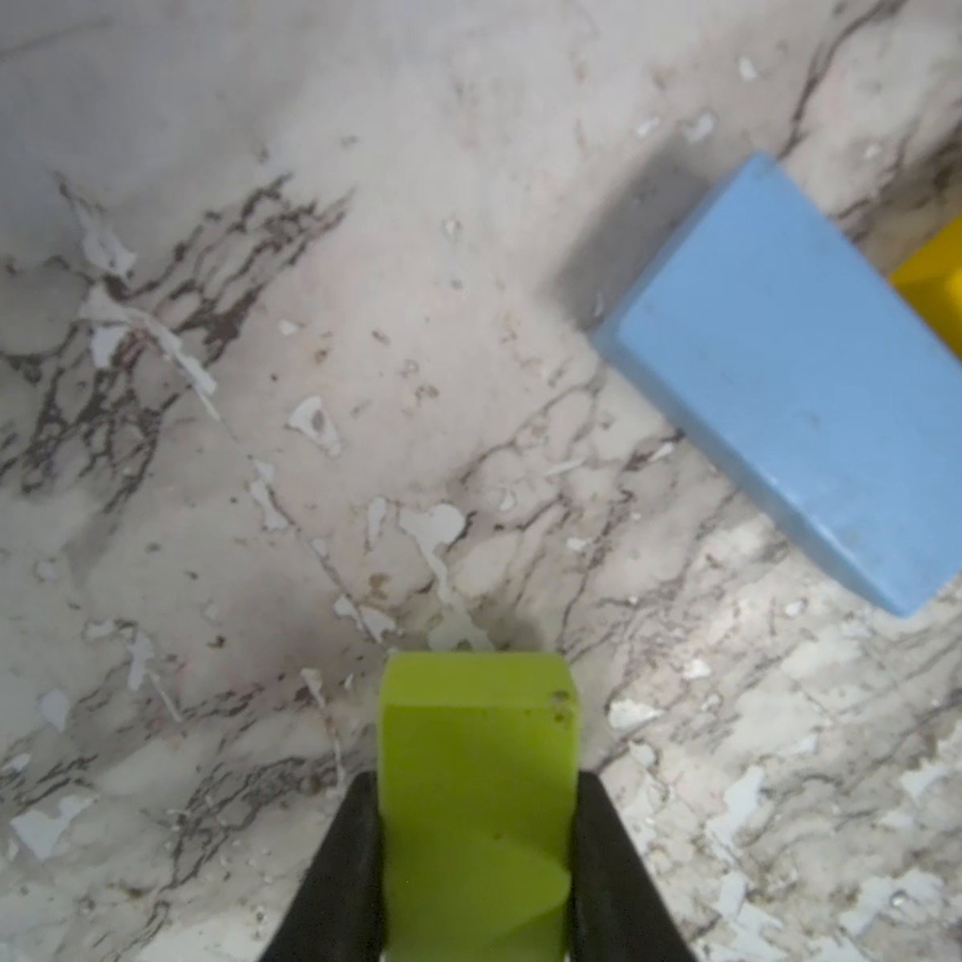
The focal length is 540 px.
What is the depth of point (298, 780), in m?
0.104
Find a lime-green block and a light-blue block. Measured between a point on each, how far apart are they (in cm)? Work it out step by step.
Lime-green block: at (480, 716), depth ≈ 7.4 cm
Light-blue block: at (763, 335), depth ≈ 7.3 cm
Offset across the image ≈ 6.2 cm
Depth offset = 7.4 - 7.3 = 0.1 cm
Straight-line distance = √(offset across the image² + depth offset²) = √(6.2² + 0.1²) = 6.2 cm
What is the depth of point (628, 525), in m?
0.094
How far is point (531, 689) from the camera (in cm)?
7.8
